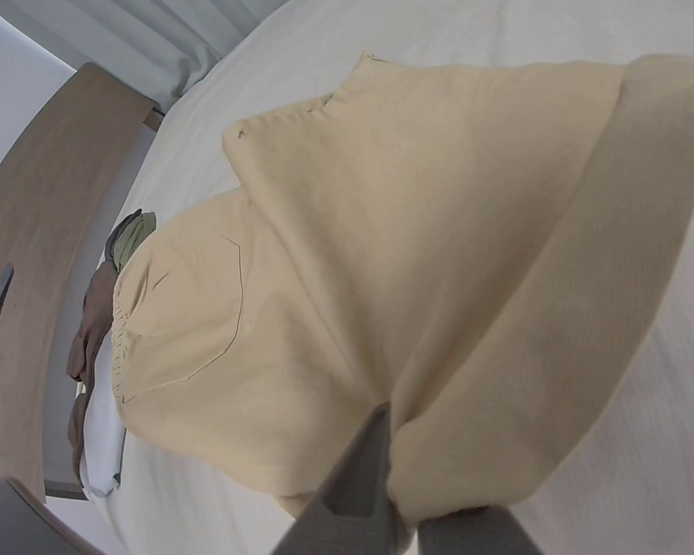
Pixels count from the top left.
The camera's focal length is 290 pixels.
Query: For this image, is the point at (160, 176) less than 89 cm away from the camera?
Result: yes
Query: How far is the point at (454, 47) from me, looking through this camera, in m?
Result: 0.167 m
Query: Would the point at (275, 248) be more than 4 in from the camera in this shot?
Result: yes
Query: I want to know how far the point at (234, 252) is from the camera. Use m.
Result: 0.204 m
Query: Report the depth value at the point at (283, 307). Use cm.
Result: 15.4 cm
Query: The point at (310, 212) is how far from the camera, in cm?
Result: 14.2 cm
